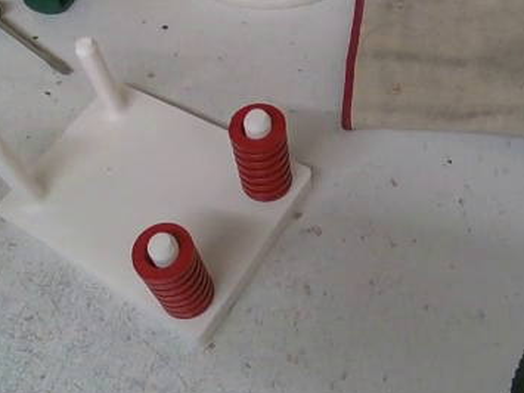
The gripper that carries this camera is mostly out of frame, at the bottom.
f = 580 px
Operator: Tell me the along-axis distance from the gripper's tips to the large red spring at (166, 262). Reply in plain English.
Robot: Roughly 5.7in ahead of the tips.
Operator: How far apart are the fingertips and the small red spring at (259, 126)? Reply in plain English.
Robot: Approximately 7.9in.
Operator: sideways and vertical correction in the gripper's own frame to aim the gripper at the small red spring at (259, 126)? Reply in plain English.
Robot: Aligning the claw with the small red spring at (259, 126) in the gripper frame takes 0.5in to the right and 1.2in down.
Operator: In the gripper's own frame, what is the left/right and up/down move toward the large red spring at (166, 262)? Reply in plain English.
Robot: It's 1.1in to the left and 2.9in down in the gripper's frame.
